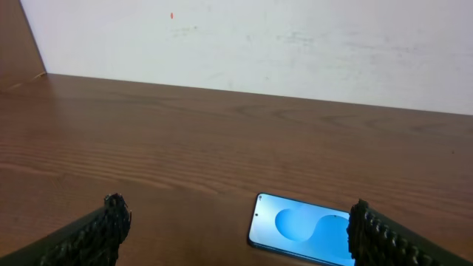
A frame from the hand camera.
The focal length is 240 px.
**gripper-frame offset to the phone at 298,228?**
right by 69 mm; down by 148 mm; forward by 129 mm

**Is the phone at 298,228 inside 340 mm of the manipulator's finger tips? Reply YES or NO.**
YES

